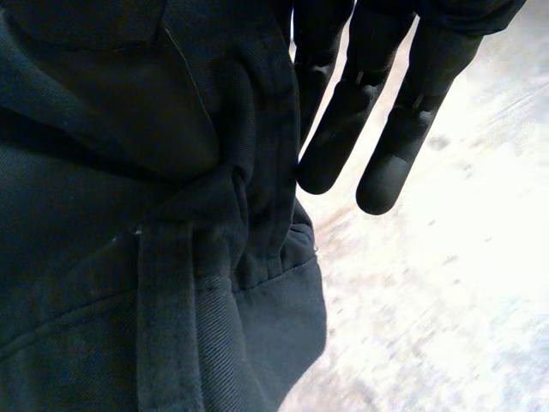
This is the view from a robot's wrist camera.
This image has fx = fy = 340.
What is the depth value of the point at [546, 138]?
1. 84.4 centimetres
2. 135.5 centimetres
1
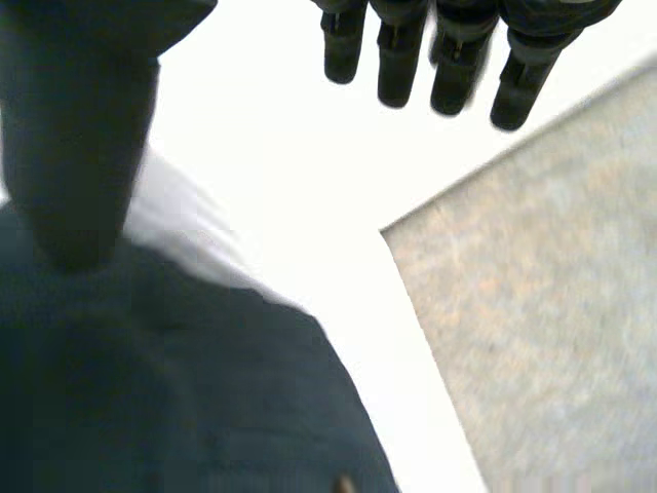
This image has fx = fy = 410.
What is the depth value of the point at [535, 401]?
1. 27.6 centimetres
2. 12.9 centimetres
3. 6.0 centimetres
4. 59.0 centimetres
4
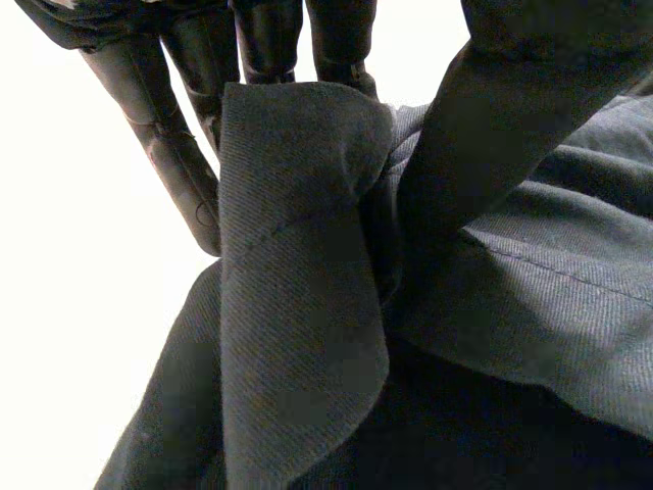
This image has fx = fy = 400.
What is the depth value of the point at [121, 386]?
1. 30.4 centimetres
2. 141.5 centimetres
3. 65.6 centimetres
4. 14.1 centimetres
3
